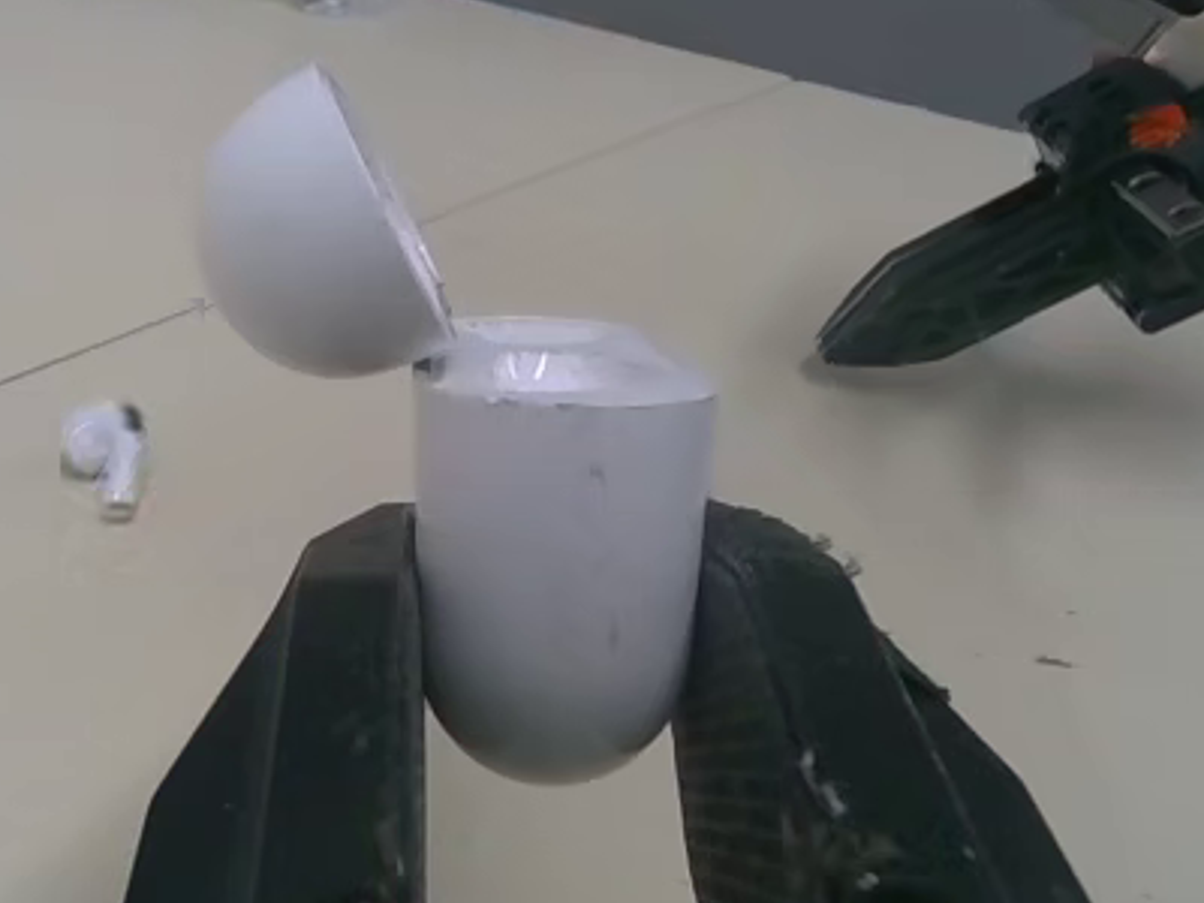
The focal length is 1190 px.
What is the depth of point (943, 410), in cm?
31.7
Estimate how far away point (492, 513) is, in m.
0.076
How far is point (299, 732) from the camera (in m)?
0.066
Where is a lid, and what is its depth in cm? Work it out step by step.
Pixel: (314, 260)
Edge pixels: (236, 124), (375, 370)
Span in the image = √((375 - 236)² + (370 - 124)²) = 283 px
Real span ≈ 1.9 cm
Depth = focal length × real span / span in the image = 1190 × 1.9 / 283 = 8.0 cm
